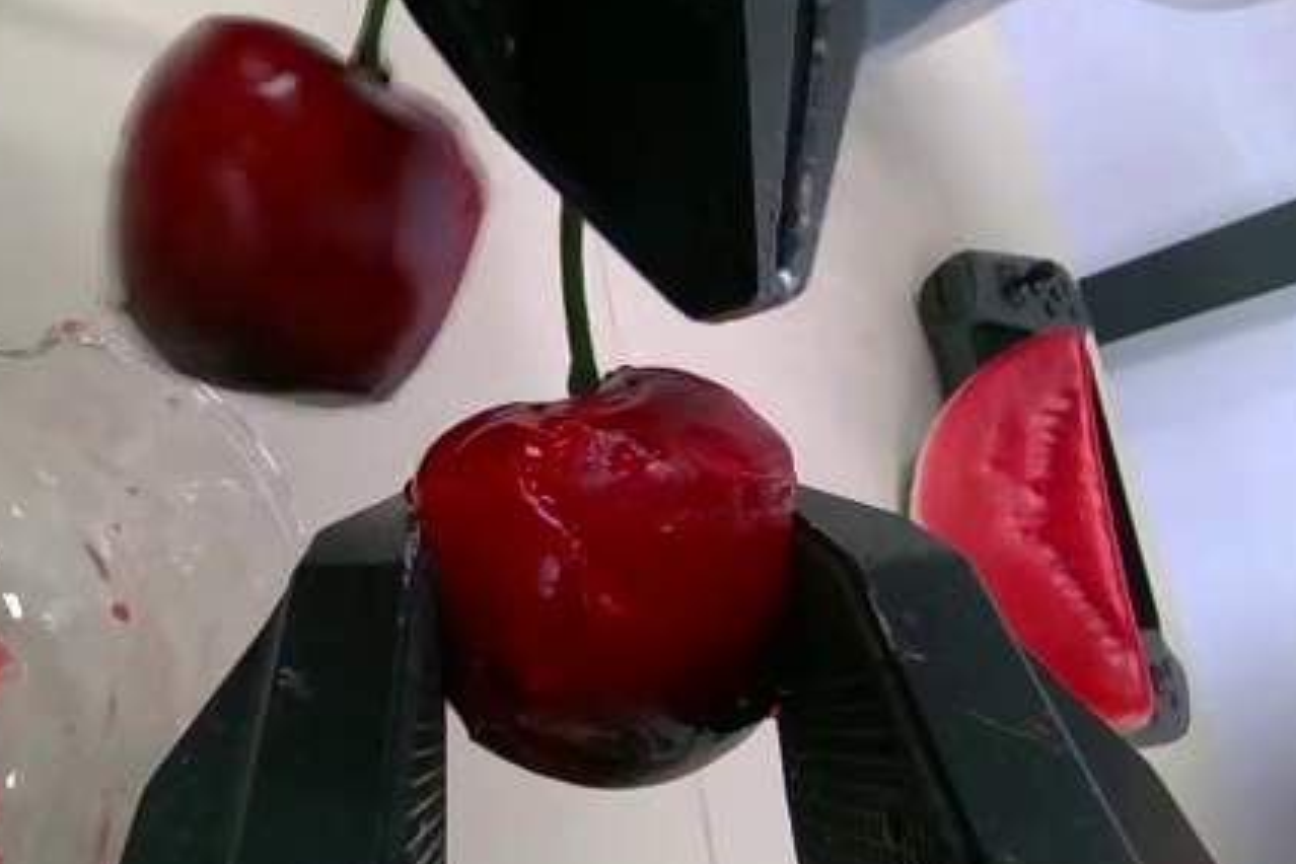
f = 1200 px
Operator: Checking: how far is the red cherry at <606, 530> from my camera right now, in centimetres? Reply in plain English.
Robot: In this image, the depth of the red cherry at <606, 530> is roughly 8.0 centimetres.
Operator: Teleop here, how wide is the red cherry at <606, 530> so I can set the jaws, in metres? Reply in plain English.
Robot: Measured across, the red cherry at <606, 530> comes to 0.024 metres.
